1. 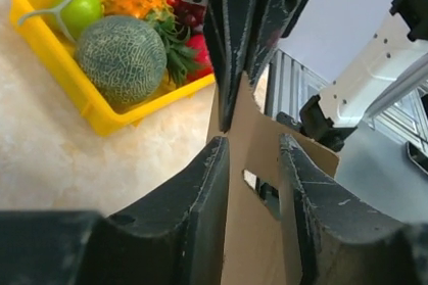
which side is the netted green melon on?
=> left
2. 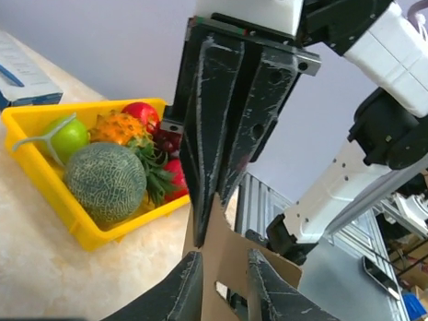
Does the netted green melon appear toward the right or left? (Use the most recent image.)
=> left
